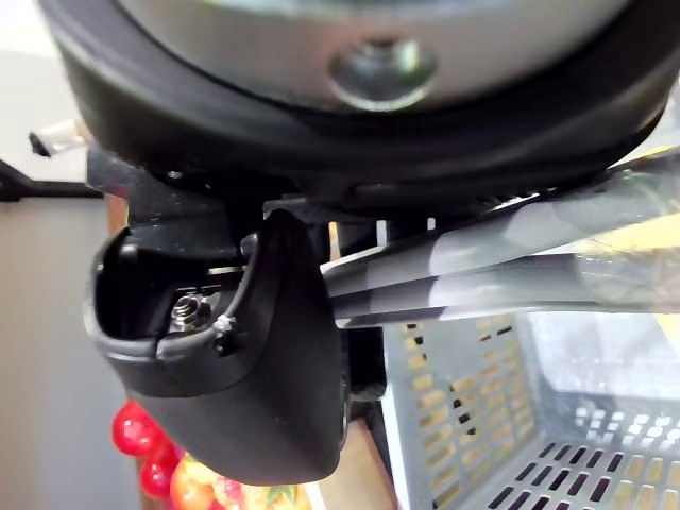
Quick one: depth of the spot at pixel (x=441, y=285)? 3.0in, roughly.
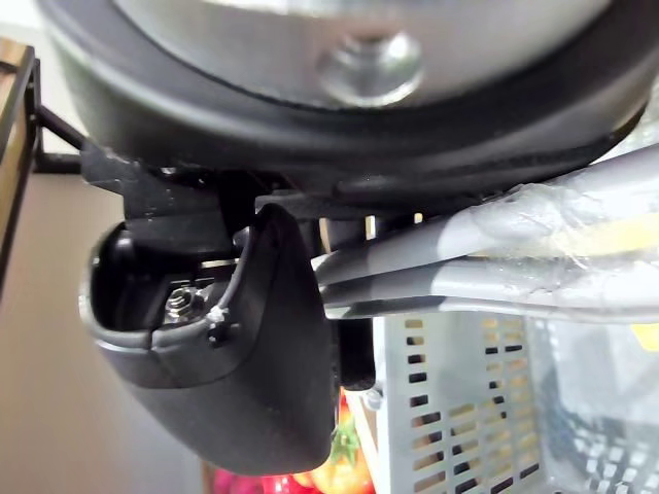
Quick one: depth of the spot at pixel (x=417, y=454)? 8.9in, roughly.
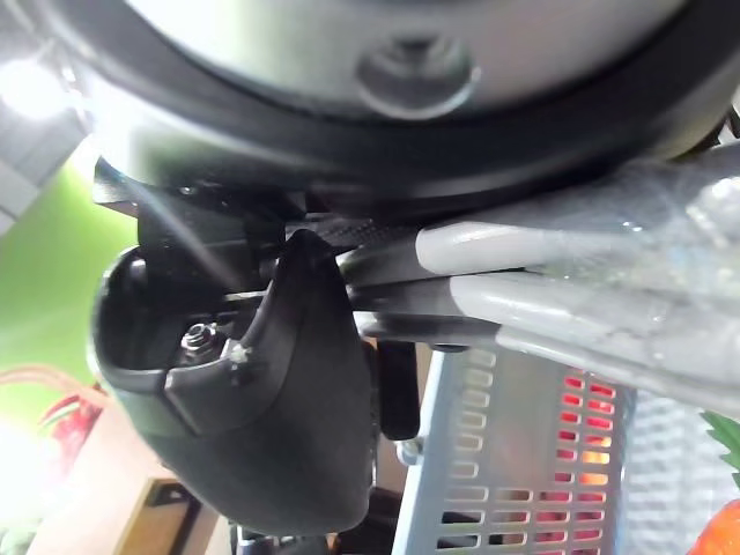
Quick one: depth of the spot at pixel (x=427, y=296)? 2.8in, roughly.
